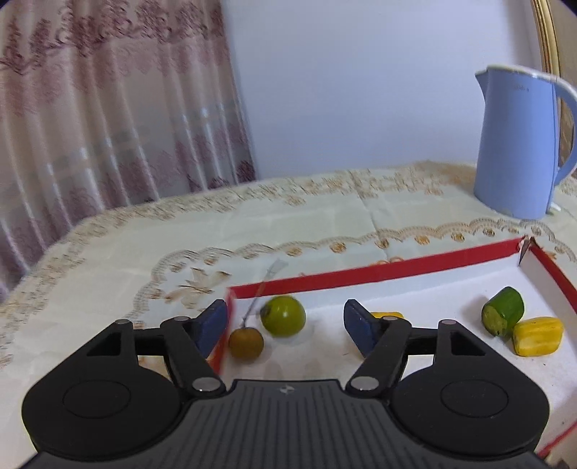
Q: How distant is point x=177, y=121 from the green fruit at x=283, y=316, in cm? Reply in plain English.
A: Going straight from the green fruit at x=283, y=316 to point x=177, y=121 covers 98.0 centimeters.
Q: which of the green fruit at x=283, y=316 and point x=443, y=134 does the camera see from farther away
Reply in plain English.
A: Comparing point x=443, y=134 and the green fruit at x=283, y=316, the more distant object is point x=443, y=134.
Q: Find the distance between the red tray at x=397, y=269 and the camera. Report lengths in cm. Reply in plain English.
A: The distance between the lens and the red tray at x=397, y=269 is 22.5 centimeters.
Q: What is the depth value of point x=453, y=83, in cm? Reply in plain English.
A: In this image, the depth of point x=453, y=83 is roughly 74.5 centimeters.
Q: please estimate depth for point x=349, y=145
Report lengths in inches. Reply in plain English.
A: From the lens, point x=349, y=145 is about 41.8 inches away.
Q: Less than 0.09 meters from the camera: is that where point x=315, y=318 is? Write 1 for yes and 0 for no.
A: 0
